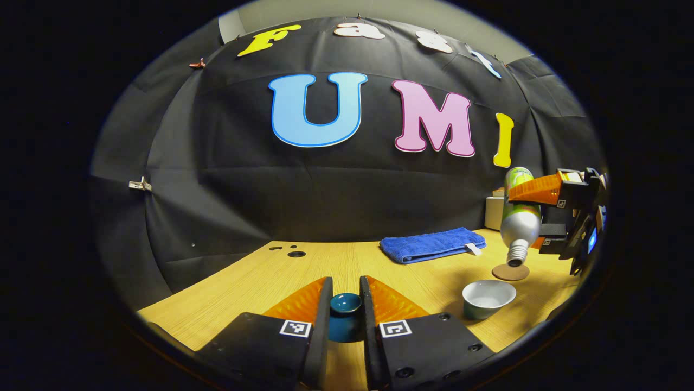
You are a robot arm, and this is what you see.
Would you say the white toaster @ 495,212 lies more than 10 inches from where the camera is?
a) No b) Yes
b) Yes
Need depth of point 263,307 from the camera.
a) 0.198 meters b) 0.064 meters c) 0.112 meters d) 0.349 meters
a) 0.198 meters
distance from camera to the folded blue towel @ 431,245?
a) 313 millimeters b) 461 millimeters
b) 461 millimeters
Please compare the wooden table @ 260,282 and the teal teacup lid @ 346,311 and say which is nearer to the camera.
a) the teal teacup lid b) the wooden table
a) the teal teacup lid
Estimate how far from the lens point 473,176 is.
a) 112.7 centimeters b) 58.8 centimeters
b) 58.8 centimeters
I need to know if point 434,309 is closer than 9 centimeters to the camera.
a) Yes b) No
b) No
